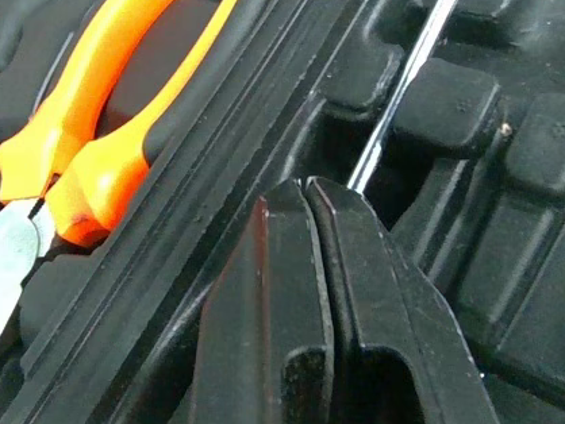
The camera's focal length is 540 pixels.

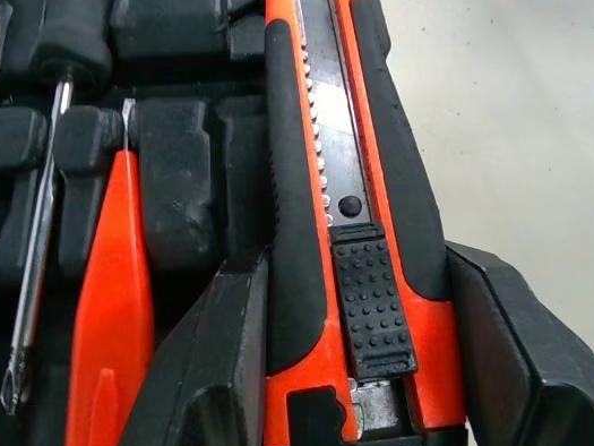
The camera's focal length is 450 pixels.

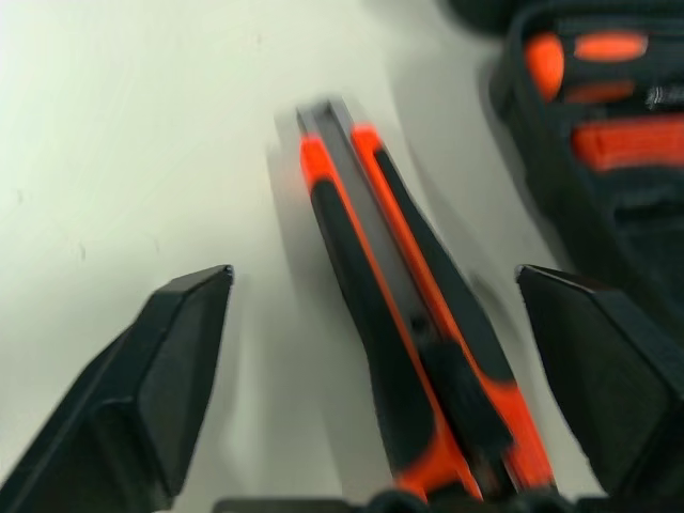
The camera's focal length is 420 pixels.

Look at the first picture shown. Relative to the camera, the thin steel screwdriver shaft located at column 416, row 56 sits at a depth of one hundred thirteen millimetres.
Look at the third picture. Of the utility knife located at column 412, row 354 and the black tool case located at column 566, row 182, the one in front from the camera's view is the utility knife.
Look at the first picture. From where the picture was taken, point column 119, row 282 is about ninety-six millimetres away.
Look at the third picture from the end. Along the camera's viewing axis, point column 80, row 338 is ninety-three millimetres out.
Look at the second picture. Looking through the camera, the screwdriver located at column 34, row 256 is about one hundred six millimetres away.
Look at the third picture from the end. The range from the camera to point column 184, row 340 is ninety-six millimetres.
